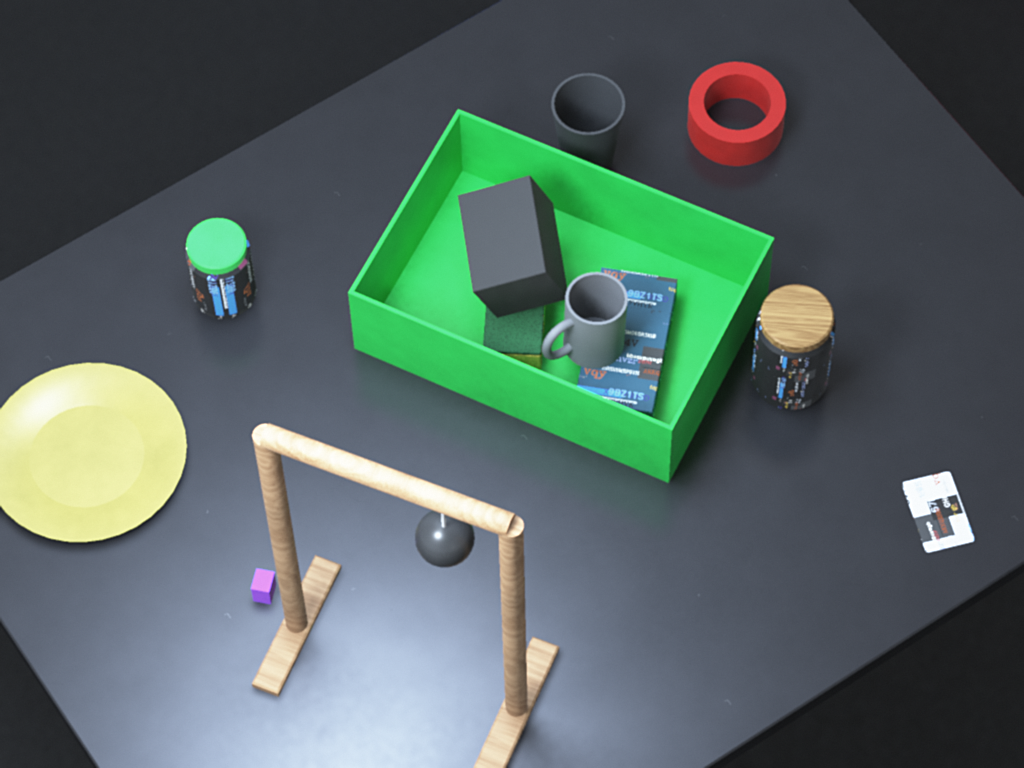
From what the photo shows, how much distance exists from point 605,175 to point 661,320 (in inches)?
6.66

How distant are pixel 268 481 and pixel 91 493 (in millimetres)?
451

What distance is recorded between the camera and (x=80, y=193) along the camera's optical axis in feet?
14.919

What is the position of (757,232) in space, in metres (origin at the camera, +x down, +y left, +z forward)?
(-0.163, -0.264, 3.529)

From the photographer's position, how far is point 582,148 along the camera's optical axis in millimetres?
3630

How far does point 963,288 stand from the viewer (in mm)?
3631

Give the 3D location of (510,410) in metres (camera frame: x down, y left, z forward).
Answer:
(0.029, 0.002, 3.552)

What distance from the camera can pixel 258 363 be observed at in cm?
359.7

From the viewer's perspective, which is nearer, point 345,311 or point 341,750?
point 341,750

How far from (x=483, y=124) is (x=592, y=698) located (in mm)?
654

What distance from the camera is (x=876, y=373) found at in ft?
11.746

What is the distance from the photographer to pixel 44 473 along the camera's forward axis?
3.530m

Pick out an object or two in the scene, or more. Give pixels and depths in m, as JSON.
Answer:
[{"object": "box", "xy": [512, 246], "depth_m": 3.496}, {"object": "jar", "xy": [220, 268], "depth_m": 3.530}]

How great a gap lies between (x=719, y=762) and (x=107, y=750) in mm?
630

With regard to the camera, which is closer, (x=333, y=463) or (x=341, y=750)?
(x=333, y=463)

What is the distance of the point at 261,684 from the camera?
11.151 ft

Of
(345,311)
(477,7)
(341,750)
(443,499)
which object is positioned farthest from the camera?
(477,7)

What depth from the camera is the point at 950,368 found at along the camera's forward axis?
11.752 feet
